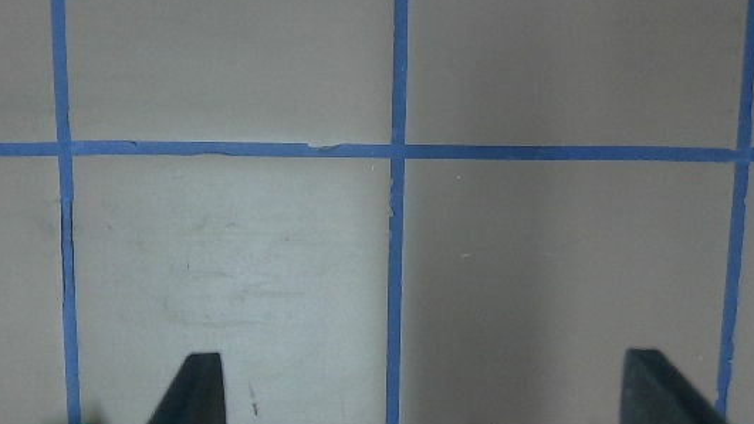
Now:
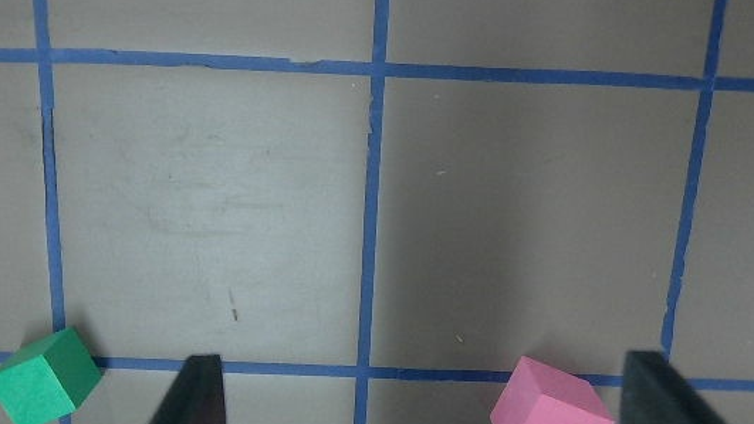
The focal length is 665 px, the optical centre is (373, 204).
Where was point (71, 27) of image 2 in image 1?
[92, 120]
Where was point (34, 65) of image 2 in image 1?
[55, 158]
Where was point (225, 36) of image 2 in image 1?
[242, 123]
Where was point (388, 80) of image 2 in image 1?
[408, 161]
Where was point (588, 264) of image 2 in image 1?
[628, 348]
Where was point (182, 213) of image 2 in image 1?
[200, 303]
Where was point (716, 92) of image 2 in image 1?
[752, 164]
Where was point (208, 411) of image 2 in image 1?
on the gripper
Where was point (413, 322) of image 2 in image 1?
[443, 414]
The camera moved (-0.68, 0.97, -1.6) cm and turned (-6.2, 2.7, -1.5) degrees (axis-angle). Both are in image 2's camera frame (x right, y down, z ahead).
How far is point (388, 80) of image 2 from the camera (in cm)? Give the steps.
Same point in image 1: (408, 161)
Lens distortion: small
Without the rotation = (408, 161) rotated by (6.2, -2.7, 1.5) degrees = (379, 89)
Shift in x = 379 - 388 = -9 px, too small to triangulate
Depth ≈ 48.0 cm
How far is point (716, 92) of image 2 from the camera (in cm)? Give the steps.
Same point in image 1: (752, 164)
Lens distortion: small
Without the rotation = (752, 164) rotated by (6.2, -2.7, 1.5) degrees = (717, 102)
Shift in y = 102 - 92 = 10 px
Pixels from centre = 102 - 204 = -102 px
Depth = (focal length * move down - pixels from centre * move ahead) / shift = (665 * 0.97 - (-102) * (-1.6)) / 10 = (645.05 - 163.2) / 10 = 481.85 / 10 = 48.2 cm
